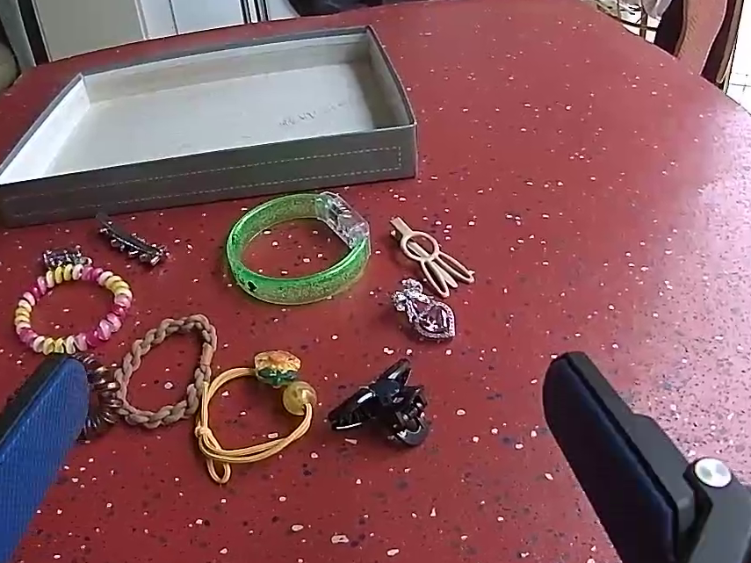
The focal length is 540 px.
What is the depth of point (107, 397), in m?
0.21
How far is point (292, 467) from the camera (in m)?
0.19
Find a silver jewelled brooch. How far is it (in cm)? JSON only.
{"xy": [423, 308], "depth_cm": 23.4}
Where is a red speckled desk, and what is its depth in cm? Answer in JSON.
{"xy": [634, 220], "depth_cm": 27.1}
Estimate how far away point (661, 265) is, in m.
0.24
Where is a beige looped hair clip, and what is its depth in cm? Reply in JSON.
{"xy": [428, 256], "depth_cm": 26.9}
